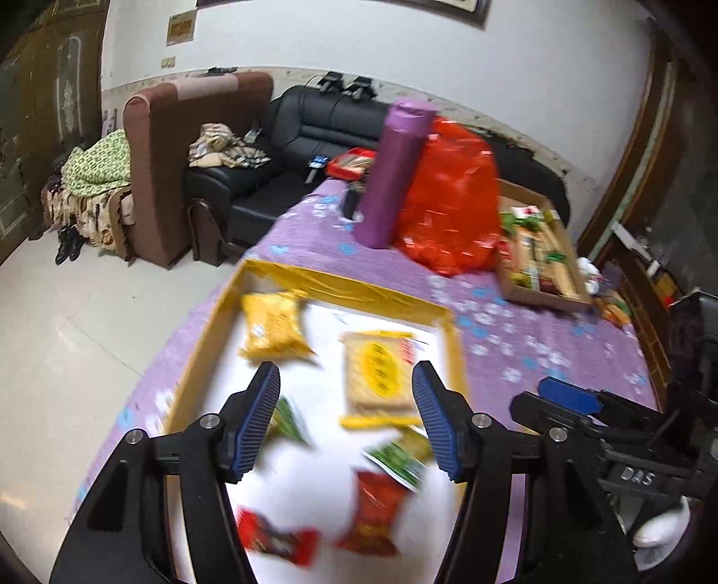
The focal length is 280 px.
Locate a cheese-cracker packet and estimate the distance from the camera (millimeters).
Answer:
(272, 326), 236 millimeters

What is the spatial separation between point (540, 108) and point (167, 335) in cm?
236.4

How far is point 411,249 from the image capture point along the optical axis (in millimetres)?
400

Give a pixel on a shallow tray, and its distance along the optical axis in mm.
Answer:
(215,332), 221 mm

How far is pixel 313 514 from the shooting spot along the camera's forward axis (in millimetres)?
160

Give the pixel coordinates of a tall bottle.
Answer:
(392,175)

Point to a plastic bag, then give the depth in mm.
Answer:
(453, 202), 364 mm

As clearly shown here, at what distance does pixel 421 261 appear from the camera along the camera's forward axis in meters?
0.401

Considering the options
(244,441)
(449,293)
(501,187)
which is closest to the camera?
(244,441)

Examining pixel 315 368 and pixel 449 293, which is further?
pixel 449 293

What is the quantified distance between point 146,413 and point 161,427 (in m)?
0.021

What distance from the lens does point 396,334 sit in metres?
0.286

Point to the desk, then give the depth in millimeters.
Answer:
(530, 359), 317 millimeters

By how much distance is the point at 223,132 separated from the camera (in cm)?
102.5

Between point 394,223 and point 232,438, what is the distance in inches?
14.50

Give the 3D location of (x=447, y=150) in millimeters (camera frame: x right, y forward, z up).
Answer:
(143, 335, 204)

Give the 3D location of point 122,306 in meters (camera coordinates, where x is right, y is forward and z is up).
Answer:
(-1.122, 1.057, -0.057)

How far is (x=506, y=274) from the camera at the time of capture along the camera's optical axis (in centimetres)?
38.2

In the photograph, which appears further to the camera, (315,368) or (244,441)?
(315,368)

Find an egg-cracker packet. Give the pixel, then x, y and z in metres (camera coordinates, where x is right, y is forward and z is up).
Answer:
(379, 373), at (0.030, 0.242, -0.070)

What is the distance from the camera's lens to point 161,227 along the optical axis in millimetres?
1080

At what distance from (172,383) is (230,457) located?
0.619ft

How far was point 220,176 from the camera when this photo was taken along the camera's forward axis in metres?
1.022
